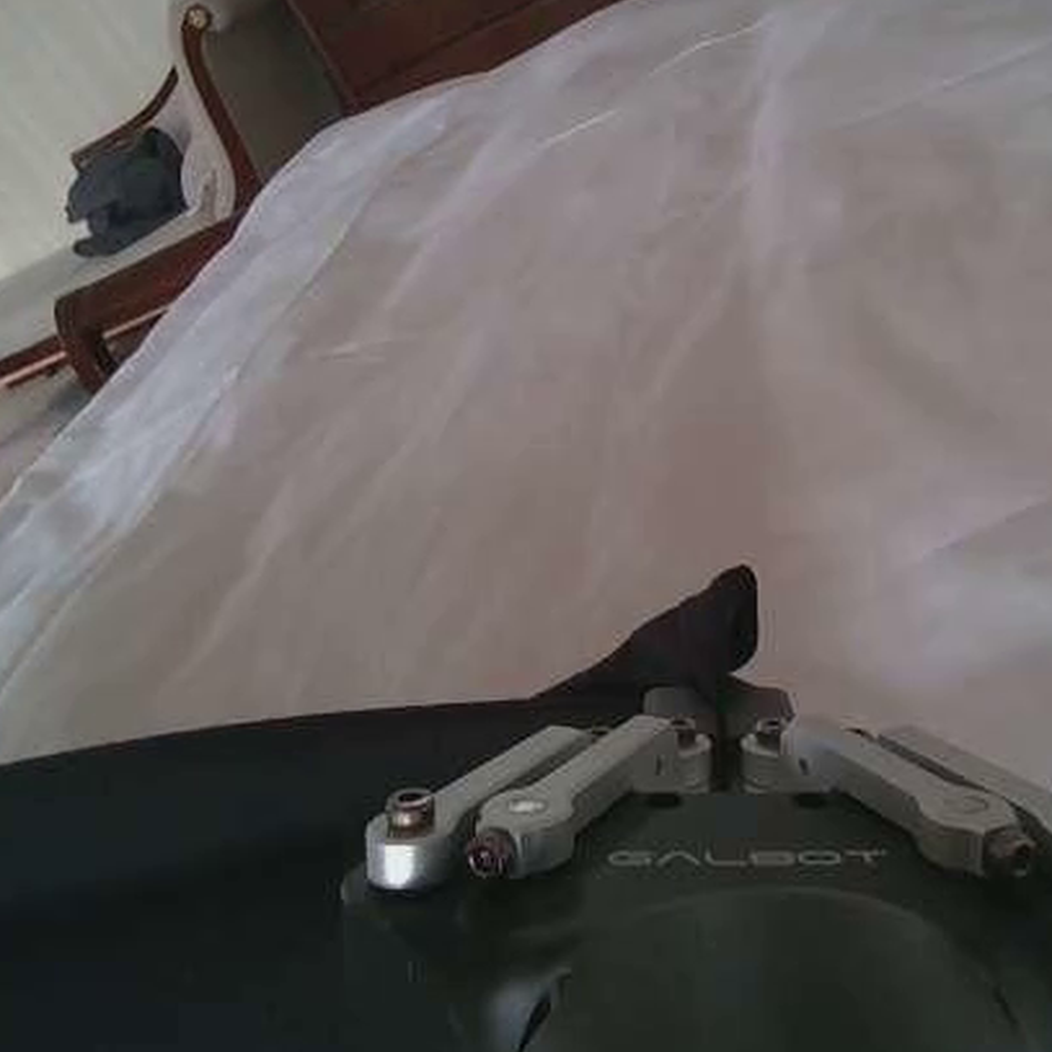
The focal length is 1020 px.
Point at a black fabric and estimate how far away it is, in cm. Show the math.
Position in the image: (125, 192)
Edge pixels: (71, 219), (180, 165)
Span in the image = √((180 - 71)² + (219 - 165)²) = 122 px
Actual span ≈ 37.4 cm
Distance = focal length × actual span / span in the image = 1020 × 37.4 / 122 = 312.7 cm
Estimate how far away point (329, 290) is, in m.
0.786
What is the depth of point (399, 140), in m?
1.135
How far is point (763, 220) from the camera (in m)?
0.544
